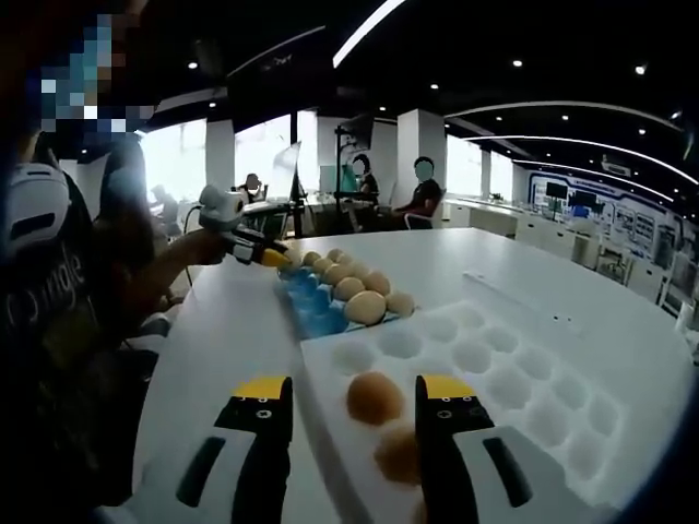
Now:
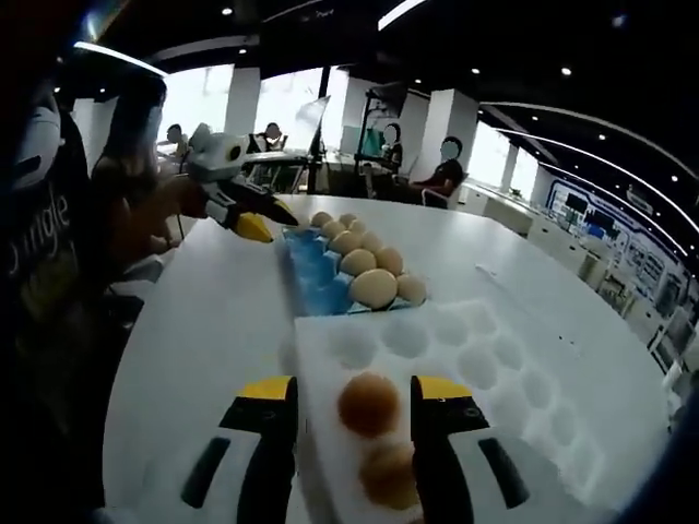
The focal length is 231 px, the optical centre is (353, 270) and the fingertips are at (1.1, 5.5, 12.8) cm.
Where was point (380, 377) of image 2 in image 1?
[379, 376]
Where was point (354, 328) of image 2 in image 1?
[352, 342]
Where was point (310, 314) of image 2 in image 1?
[312, 337]
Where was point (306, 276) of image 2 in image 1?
[304, 308]
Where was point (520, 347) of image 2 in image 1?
[513, 333]
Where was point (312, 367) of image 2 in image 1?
[319, 378]
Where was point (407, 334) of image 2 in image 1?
[401, 340]
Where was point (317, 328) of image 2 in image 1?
[319, 347]
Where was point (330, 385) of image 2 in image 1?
[337, 391]
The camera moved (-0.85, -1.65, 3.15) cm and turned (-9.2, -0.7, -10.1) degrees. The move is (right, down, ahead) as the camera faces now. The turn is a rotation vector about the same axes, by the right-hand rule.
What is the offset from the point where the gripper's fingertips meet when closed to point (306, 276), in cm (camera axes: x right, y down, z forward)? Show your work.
Same point in image 1: (304, 308)
Lens distortion: small
Corrected for the turn = (304, 308) rotated by (9.2, 0.7, 10.1) degrees = (305, 262)
Disparity in y = 262 - 276 = -14 px
Pixels from centre = 262 - 270 = -8 px
Depth = (focal length * move down - pixels from centre * move ahead) / disparity = (231 * (-1.65) - (-8) * 3.15) / (-14) = (-381.15 - (-25.2)) / (-14) = -355.95 / (-14) = 25.4 cm
Right of the camera = (x - centre x) * depth / focal length = (306 - 353) * 25.4 / 231 = -5.2 cm
Down from the camera = (y - centre y) * depth / focal length = (276 - 270) * 25.4 / 231 = 0.7 cm
From the fingertips = (right, down, depth) - fingertips = (-5.2, 0.7, 25.4) - (1.1, 5.5, 12.8) = (-6.3, -4.8, 12.6) cm
Would the fingertips close on that exact spot? no
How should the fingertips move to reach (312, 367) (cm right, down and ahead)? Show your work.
Same point in image 1: (319, 378)
Lens distortion: small
Corrected for the turn = (319, 378) rotated by (9.2, 0.7, 10.1) degrees = (310, 329)
Disparity in y = 329 - 367 = -38 px
Pixels from centre = 329 - 270 = 59 px
Depth = (focal length * move down - pixels from centre * move ahead) / disparity = (231 * (-1.65) - 59 * 3.15) / (-38) = (-381.15 - 185.85) / (-38) = -567 / (-38) = 14.9 cm
Right of the camera: about -2.8 cm
Down from the camera: about 6.8 cm
From the fingertips = (right, down, depth) - fingertips = (-2.8, 6.8, 14.9) - (1.1, 5.5, 12.8) = (-3.9, 1.3, 2.1) cm
Would the fingertips close on that exact spot? no
